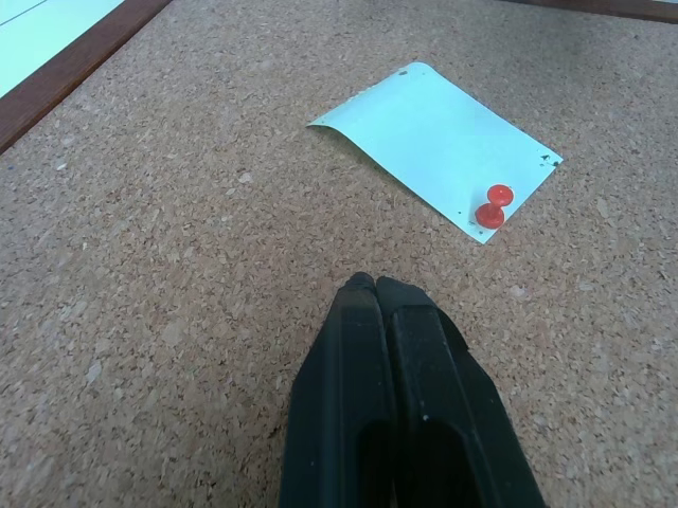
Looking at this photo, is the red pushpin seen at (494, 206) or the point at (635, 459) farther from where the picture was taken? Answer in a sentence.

I'd go with the red pushpin seen at (494, 206).

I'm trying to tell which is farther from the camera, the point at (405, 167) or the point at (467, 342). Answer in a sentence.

It would be the point at (405, 167).

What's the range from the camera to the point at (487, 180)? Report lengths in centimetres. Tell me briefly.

Around 13.3 centimetres.

